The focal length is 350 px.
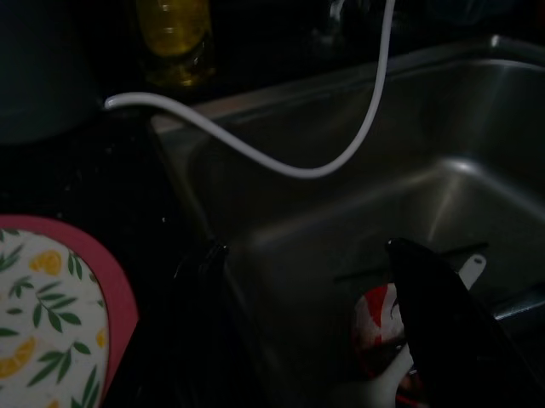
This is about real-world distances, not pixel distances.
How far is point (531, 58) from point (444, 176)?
0.631 feet

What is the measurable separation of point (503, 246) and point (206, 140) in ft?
1.399

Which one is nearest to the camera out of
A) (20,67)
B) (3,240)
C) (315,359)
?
(3,240)

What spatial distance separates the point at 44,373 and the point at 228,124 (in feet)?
0.908

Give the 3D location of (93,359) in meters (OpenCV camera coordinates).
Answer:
(-0.076, 0.066, 0.144)

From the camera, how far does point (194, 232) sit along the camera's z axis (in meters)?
0.223

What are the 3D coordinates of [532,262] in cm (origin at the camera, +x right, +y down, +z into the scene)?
(34.3, 7.9, 45.7)

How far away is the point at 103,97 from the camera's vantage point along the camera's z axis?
1.080 ft

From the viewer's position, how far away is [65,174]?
0.258 meters

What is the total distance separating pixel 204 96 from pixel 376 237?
30.3 cm

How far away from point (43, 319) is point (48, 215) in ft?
0.286

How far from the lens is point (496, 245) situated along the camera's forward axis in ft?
1.576

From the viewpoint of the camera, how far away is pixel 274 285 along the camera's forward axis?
436 millimetres

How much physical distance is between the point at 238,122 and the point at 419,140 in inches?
11.94

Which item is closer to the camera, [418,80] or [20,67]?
[20,67]

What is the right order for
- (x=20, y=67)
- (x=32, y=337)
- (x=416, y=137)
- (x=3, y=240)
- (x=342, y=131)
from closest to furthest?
(x=32, y=337), (x=3, y=240), (x=20, y=67), (x=342, y=131), (x=416, y=137)

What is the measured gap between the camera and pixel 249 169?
0.401 meters

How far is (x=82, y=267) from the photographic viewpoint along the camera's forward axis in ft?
0.579

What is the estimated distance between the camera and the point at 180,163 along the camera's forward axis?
1.061ft

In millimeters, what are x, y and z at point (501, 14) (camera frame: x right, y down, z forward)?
(327, -273, 496)

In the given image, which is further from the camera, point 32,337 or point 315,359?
point 315,359

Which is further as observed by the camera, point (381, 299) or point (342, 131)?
point (342, 131)

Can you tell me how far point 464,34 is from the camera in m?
0.484
